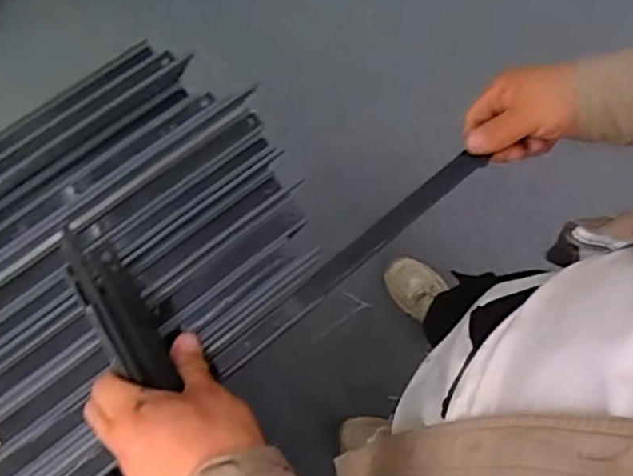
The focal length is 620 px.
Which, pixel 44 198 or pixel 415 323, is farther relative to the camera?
pixel 415 323

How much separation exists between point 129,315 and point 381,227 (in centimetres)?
21.1

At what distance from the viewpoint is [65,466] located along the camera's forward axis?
17.97 inches

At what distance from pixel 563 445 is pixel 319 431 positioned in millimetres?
1100

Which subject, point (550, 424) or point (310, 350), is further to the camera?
point (310, 350)

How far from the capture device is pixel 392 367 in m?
1.37

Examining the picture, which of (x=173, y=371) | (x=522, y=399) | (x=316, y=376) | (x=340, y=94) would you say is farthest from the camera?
(x=340, y=94)

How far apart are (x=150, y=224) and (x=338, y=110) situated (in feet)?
4.00

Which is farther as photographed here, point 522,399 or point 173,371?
point 173,371

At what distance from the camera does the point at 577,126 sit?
483 millimetres

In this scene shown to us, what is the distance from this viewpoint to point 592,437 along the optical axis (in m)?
0.27

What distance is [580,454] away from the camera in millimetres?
269

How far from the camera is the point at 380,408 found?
1.35 meters

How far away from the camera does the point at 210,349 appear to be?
0.49m

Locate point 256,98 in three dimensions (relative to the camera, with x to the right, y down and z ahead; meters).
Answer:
(-0.171, -0.394, 1.747)

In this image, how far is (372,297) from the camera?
136.9 centimetres

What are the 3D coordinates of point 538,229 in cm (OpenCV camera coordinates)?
(52.5, -2.1, 145.7)

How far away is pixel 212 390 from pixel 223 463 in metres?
0.06

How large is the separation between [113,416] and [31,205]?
0.591ft

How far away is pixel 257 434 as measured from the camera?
0.40 m

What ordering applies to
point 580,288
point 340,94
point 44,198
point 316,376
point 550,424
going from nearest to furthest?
1. point 550,424
2. point 580,288
3. point 44,198
4. point 316,376
5. point 340,94

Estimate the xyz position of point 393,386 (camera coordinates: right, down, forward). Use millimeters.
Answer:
(171, 329, 1364)

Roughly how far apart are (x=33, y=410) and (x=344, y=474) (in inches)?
11.61
